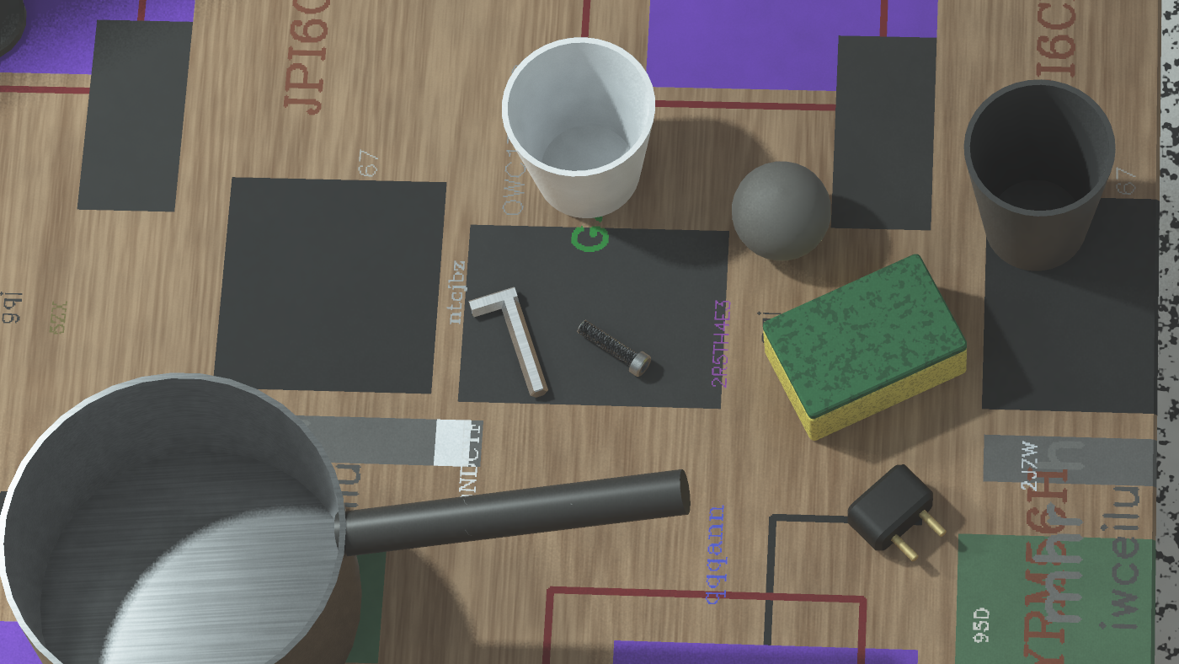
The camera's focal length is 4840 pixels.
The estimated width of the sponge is 0.2 feet.
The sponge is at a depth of 7.9 feet.
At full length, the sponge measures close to 0.3 feet.
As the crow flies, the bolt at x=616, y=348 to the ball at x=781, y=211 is 0.4 feet.
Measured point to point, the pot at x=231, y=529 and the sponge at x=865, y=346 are 1.1 feet apart.
